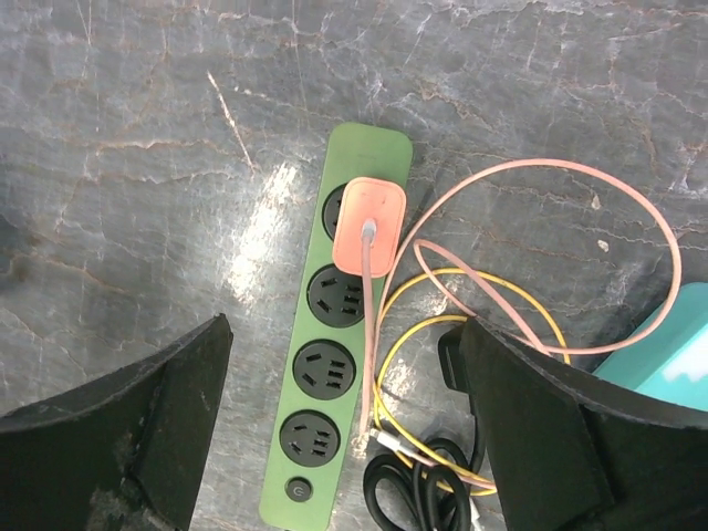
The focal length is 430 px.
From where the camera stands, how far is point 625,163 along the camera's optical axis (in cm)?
24.5

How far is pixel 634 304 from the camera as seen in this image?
25.7cm

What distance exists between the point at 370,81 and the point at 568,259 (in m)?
0.16

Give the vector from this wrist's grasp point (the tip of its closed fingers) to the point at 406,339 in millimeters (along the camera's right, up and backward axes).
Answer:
(36, -25, -124)

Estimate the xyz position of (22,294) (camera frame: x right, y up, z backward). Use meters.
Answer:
(-0.223, -0.019, -0.290)

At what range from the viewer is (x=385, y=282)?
0.25 m

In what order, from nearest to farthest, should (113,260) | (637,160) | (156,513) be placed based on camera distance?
(156,513)
(637,160)
(113,260)

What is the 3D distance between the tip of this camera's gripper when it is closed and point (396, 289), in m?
0.12

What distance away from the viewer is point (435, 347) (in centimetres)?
27.2

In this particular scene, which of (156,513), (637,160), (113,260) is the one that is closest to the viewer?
(156,513)

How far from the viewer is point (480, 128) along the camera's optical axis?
0.25 metres

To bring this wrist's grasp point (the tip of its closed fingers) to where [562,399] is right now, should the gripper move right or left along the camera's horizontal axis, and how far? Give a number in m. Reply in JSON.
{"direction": "right", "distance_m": 0.041}

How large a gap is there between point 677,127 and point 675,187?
0.108 ft

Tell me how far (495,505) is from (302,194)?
0.24 meters

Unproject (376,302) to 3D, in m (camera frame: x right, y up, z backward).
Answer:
(0.014, -0.020, -0.245)

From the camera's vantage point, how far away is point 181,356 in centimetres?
10.6

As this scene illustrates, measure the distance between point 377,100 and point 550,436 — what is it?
21.2 cm

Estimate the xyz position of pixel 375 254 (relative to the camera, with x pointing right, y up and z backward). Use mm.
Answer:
(10, 5, -191)

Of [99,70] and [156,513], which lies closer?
[156,513]

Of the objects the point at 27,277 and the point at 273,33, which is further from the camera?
the point at 27,277

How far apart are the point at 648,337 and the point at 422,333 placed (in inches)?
4.84

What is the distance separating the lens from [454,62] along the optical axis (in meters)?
0.24

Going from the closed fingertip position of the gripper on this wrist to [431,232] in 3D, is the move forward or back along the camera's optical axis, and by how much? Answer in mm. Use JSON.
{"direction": "forward", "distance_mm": 112}

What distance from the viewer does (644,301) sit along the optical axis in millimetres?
257

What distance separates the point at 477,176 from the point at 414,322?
0.10 metres

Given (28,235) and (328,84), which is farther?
(28,235)

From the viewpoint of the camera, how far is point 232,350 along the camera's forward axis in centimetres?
28.4
